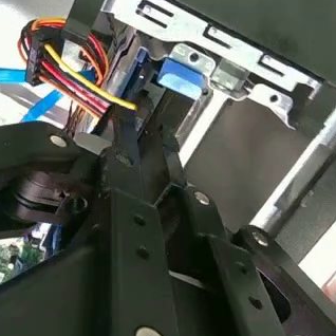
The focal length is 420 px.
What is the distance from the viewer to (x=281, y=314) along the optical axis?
11.6cm

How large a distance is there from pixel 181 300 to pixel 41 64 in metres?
0.113

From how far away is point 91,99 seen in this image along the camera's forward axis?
162 mm

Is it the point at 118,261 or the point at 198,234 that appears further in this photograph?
the point at 198,234

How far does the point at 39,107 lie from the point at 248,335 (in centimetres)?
20.7

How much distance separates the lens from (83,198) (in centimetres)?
11.4

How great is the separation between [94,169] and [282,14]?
0.079 meters

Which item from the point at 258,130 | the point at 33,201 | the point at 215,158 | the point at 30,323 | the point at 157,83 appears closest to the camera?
the point at 30,323

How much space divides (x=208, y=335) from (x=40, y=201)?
0.054 meters

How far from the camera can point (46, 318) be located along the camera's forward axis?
67 millimetres

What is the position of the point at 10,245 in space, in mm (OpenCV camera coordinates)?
(-139, 69, 358)

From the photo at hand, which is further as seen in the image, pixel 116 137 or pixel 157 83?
pixel 157 83

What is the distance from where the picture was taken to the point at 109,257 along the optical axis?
0.079 m

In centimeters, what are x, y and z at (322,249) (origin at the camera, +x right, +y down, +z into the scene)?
(14.6, 7.8, 42.2)

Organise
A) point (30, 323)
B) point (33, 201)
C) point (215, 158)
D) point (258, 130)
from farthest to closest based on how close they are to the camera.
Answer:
1. point (215, 158)
2. point (258, 130)
3. point (33, 201)
4. point (30, 323)

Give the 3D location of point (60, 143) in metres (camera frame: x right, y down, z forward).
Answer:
(-0.030, -0.007, 0.116)

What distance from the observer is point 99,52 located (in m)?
0.211

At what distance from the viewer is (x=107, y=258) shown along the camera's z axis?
8.0cm

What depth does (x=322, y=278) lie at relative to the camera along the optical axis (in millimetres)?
440

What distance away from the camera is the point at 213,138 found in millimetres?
322

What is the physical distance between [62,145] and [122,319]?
0.203 feet

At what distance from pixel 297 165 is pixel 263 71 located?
0.044m

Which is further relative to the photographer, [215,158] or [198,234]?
[215,158]
